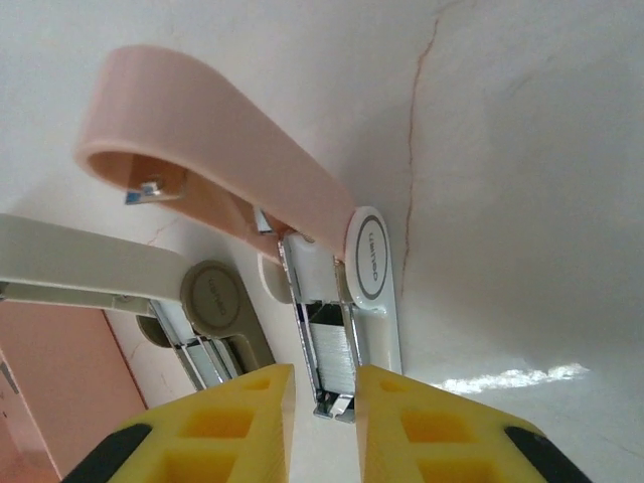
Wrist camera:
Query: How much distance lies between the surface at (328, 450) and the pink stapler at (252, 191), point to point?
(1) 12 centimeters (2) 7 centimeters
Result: (1)
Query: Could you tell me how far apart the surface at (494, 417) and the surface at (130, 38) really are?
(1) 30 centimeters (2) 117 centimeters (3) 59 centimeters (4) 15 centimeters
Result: (4)
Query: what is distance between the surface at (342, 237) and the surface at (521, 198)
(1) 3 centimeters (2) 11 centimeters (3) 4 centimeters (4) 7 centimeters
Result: (3)
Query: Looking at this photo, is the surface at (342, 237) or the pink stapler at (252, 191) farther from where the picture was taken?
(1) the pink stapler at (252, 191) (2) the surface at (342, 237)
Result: (2)
